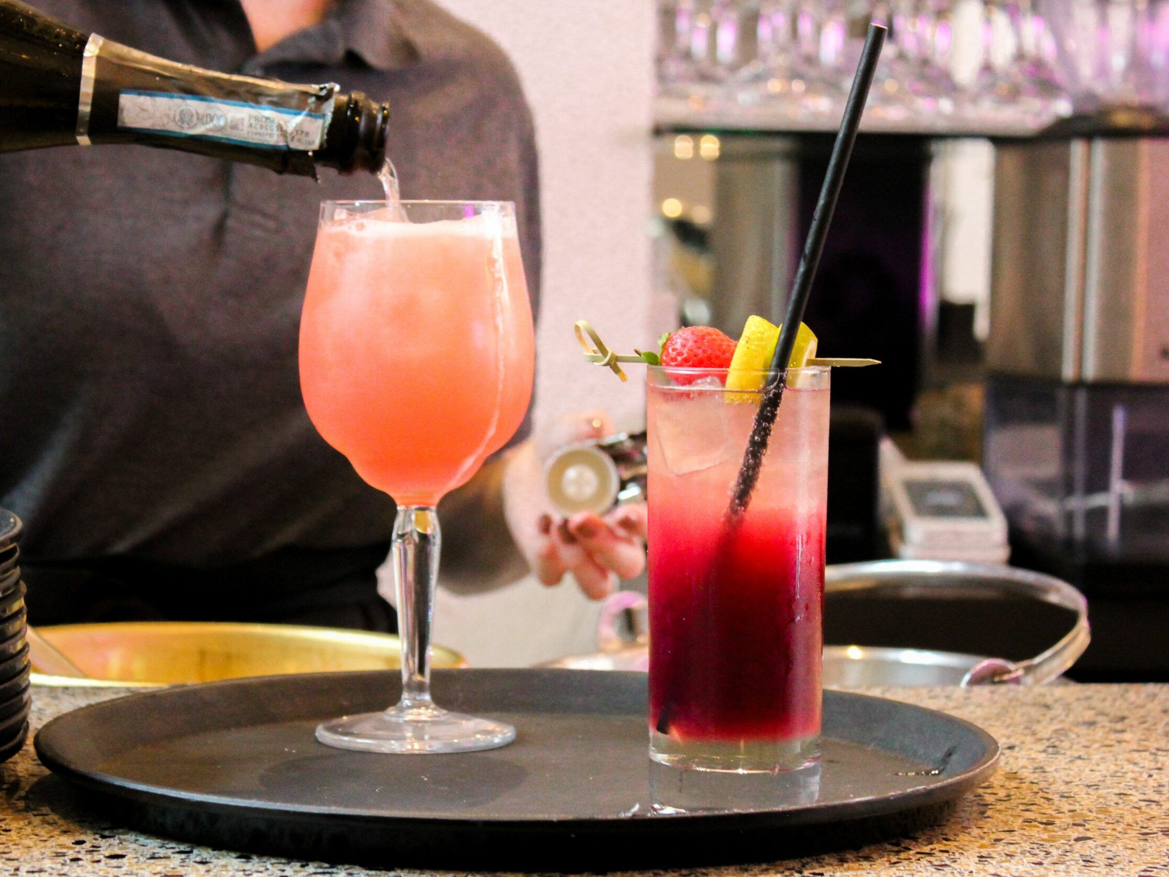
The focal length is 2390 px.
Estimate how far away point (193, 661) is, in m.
1.249
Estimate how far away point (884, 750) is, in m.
0.894
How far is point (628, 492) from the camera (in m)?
1.258
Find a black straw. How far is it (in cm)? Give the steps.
Position in the image: (806, 275)
Opposite edges: (732, 521), (878, 28)
Apparent span = √((878 − 732)² + (521 − 28)²) = 514 px
Actual span ≈ 17.6 cm
Distance from the camera = focal length × actual span / apparent span = 2390 × 17.6 / 514 = 81.8 cm
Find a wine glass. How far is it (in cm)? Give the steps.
Position in the image: (416, 402)
Opposite edges: (416, 205), (416, 750)
Apparent span = 750 − 205 = 545 px
Actual span ≈ 22.0 cm
Distance from the camera = focal length × actual span / apparent span = 2390 × 22.0 / 545 = 96.5 cm
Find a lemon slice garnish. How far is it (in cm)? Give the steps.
Position in the image: (761, 357)
Opposite edges: (725, 385), (807, 326)
Apparent span = √((807 − 725)² + (385 − 326)²) = 101 px
Actual span ≈ 3.6 cm
Distance from the camera = focal length × actual span / apparent span = 2390 × 3.6 / 101 = 85.2 cm
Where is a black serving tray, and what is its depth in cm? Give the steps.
Position in the image: (501, 791)
Opposite edges: (43, 757), (986, 777)
Apparent span = √((986 − 43)² + (777 − 757)²) = 943 px
Actual span ≈ 33.2 cm
Distance from the camera = focal length × actual span / apparent span = 2390 × 33.2 / 943 = 84.1 cm
